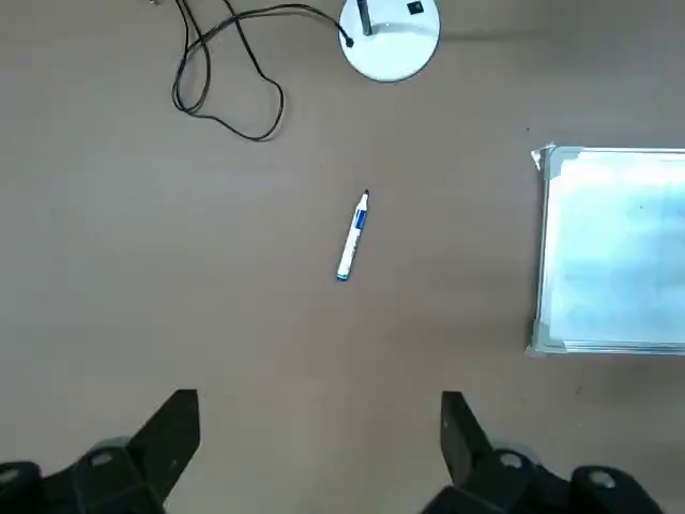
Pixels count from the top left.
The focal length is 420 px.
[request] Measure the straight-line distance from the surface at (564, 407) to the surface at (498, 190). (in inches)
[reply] It comes to 13.5 inches.
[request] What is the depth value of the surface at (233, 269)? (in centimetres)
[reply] Approximately 62.5 centimetres.
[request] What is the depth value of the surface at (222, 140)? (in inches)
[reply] 23.9 inches from the camera.
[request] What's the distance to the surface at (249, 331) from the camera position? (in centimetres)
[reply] It's roughly 63.3 centimetres from the lens.
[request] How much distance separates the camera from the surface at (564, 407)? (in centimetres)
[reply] 62.4 centimetres from the camera.
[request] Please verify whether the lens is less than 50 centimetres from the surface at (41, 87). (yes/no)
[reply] no
